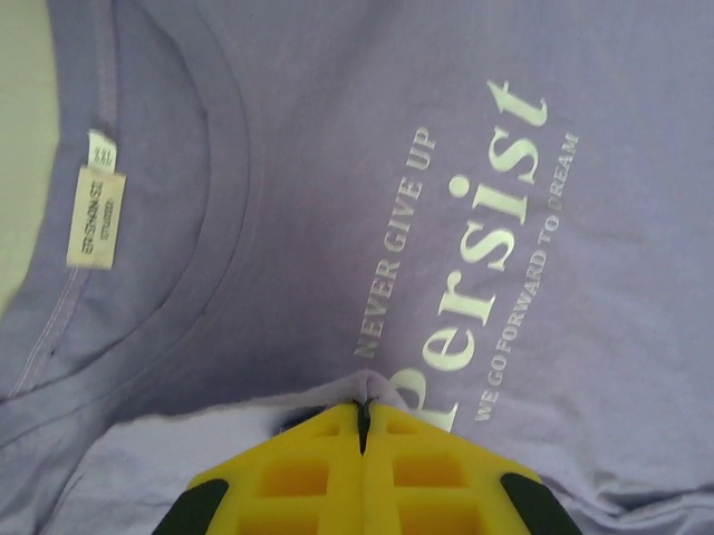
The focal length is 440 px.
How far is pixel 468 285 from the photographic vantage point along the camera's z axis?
0.238 metres

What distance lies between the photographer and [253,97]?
0.194 m

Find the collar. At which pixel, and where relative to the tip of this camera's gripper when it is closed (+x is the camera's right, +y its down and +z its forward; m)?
[240, 223], offset (-0.055, -0.055, 0.106)

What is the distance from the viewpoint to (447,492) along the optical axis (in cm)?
6.0

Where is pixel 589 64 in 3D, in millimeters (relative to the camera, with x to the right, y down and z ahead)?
(130, -113, 243)

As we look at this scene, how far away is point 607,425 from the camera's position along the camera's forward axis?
28.5cm

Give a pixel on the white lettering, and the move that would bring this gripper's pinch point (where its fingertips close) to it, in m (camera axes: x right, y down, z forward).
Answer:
[503,252], offset (0.079, -0.043, 0.149)

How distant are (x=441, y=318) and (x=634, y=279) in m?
0.138

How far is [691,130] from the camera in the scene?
0.272 m

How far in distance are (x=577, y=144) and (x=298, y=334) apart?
18.8 centimetres

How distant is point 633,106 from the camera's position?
256mm

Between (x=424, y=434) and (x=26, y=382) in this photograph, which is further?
(x=26, y=382)

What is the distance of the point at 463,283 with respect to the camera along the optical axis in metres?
0.237

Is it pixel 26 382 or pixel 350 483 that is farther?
pixel 26 382

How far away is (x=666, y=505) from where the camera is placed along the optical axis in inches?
12.36

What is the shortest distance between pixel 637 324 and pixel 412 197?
0.180m

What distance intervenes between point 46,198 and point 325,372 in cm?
14.4

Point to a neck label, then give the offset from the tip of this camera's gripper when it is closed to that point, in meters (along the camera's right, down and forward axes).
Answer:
(95, 201), offset (-0.110, -0.062, 0.087)

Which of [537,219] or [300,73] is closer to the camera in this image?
[300,73]

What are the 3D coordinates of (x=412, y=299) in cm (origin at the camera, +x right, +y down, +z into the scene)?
(2.8, 1.7, 22.9)
